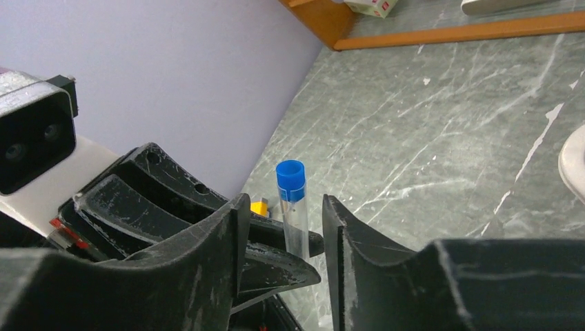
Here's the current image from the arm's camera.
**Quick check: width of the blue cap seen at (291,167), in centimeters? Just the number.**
1.3

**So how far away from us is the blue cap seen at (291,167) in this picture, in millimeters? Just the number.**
142

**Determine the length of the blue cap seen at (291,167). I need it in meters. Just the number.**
0.020

